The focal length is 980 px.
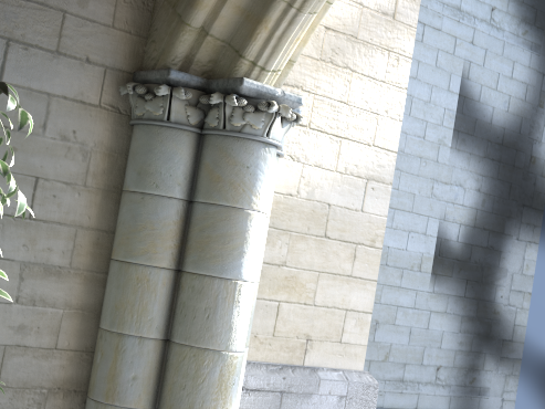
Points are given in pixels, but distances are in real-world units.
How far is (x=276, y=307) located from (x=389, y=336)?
3.42 metres

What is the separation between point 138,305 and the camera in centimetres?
314

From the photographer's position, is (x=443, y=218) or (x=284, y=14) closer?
(x=284, y=14)

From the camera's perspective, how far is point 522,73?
4.45 m

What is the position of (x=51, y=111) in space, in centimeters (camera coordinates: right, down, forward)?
(-71, -30, 311)

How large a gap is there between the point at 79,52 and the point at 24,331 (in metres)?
0.92

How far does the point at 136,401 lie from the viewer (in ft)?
10.3

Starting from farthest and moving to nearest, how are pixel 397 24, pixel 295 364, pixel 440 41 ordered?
1. pixel 440 41
2. pixel 397 24
3. pixel 295 364

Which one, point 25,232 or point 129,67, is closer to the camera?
point 25,232

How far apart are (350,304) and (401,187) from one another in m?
3.12

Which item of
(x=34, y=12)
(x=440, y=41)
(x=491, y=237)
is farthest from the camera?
(x=440, y=41)

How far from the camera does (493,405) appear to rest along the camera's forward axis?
14.0ft

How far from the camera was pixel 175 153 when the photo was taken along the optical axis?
318 cm

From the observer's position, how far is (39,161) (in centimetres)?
310

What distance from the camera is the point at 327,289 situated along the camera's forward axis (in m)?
3.95

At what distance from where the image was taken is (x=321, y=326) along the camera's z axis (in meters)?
3.94

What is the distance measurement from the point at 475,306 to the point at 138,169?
1.91m

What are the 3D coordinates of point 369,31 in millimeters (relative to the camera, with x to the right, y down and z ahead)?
(394, -705, 4025)

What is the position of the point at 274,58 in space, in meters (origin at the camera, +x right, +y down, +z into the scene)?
(0.01, -0.47, 3.18)

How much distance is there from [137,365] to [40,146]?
77 cm

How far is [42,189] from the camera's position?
10.2 ft

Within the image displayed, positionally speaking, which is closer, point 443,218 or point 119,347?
point 119,347

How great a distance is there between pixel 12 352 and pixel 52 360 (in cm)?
15
